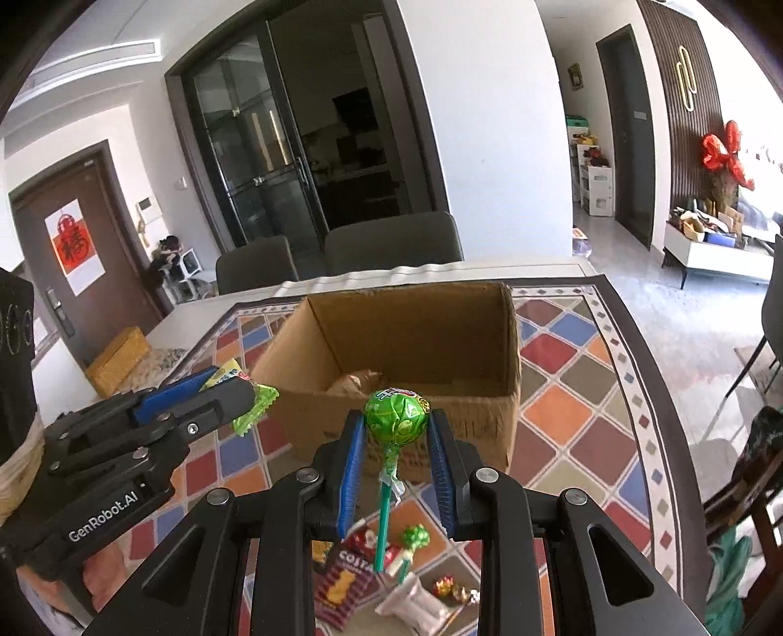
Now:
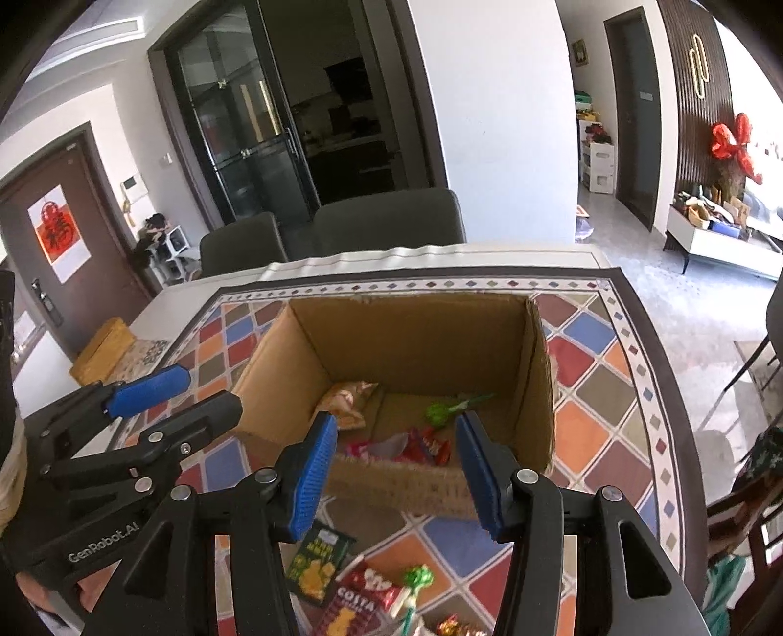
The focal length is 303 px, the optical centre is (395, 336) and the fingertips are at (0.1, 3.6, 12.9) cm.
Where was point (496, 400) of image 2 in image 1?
[486, 384]
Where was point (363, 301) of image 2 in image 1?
[370, 293]
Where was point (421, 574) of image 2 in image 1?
[418, 531]
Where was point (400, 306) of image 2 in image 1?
[401, 297]
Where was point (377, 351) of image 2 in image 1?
[381, 339]
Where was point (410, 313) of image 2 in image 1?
[410, 305]
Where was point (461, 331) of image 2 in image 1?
[451, 318]
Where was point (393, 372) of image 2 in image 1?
[396, 362]
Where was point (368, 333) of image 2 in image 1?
[373, 323]
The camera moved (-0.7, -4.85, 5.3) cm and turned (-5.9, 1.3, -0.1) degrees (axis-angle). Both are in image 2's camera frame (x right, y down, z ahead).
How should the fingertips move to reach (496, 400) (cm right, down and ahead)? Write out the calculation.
In image 1: (486, 384)
Lens distortion: small
Corrected for the turn = (486, 384) rotated by (5.9, -1.3, 0.1) degrees = (478, 352)
Shift in y = 352 - 400 = -48 px
Pixels from centre = 352 - 336 = 16 px
Depth = (focal length * move down - pixels from centre * move ahead) / shift = (303 * (-4.85) - 16 * 5.3) / (-48) = (-1469.55 - 84.8) / (-48) = -1554.35 / (-48) = 32.4 cm
Right of the camera ~ 11.4 cm
Down from the camera ~ 7.2 cm
Offset = (right, down, depth) - fingertips = (11.4, 7.2, 32.4) - (0.1, 3.6, 12.9) = (11.3, 3.6, 19.5) cm
If I closed now, would that point be between the fingertips? no
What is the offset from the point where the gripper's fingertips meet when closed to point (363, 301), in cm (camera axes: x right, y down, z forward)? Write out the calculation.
In image 1: (370, 293)
Lens distortion: small
Corrected for the turn = (370, 293) rotated by (5.9, -1.3, 0.1) degrees = (363, 260)
Shift in y = 260 - 301 = -41 px
Pixels from centre = 260 - 336 = -76 px
Depth = (focal length * move down - pixels from centre * move ahead) / shift = (303 * (-4.85) - (-76) * 5.3) / (-41) = (-1469.55 - (-402.8)) / (-41) = -1066.75 / (-41) = 26.0 cm
Right of the camera = (x - centre x) * depth / focal length = (363 - 395) * 26.0 / 303 = -2.7 cm
Down from the camera = (y - centre y) * depth / focal length = (301 - 336) * 26.0 / 303 = -3.0 cm
Offset = (right, down, depth) - fingertips = (-2.7, -3.0, 26.0) - (0.1, 3.6, 12.9) = (-2.8, -6.6, 13.1) cm
If I closed now, would that point be between the fingertips? no
